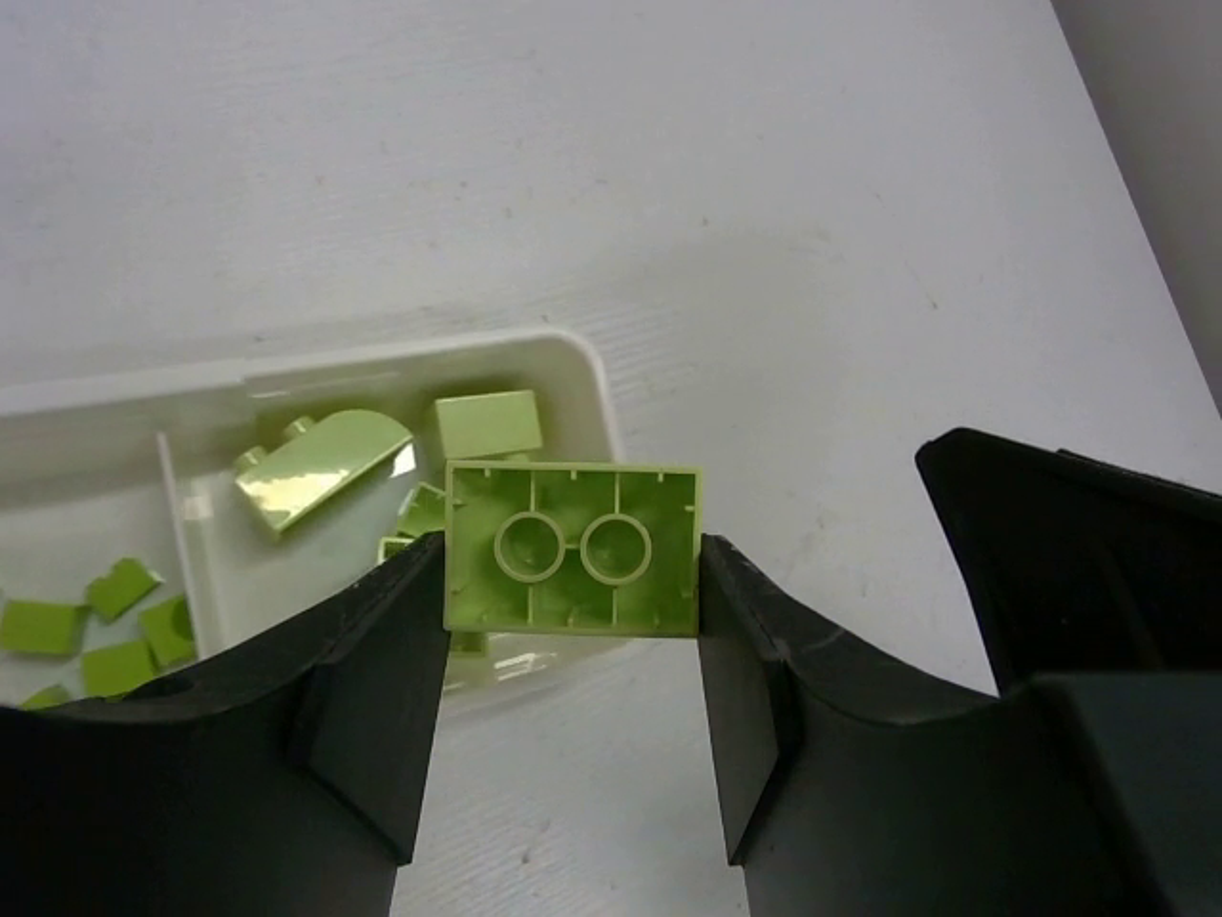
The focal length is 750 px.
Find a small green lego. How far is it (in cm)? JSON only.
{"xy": [287, 482], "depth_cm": 20.8}
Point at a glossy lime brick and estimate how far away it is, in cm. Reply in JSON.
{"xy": [558, 549], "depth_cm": 13.7}
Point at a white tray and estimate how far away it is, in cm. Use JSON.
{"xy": [117, 463], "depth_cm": 21.3}
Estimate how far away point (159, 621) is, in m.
0.20
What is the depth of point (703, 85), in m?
0.33
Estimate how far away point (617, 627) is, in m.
0.14
